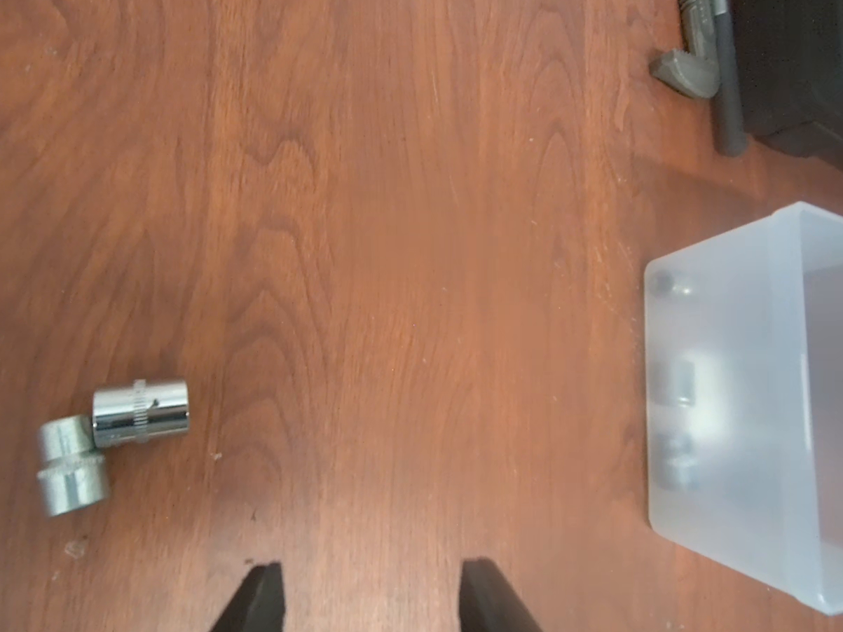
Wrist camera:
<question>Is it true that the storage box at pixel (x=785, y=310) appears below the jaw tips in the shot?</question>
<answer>No</answer>
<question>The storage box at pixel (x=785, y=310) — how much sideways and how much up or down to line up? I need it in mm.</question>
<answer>Right 160 mm, up 4 mm</answer>
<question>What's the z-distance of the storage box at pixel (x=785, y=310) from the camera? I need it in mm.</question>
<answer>184 mm</answer>
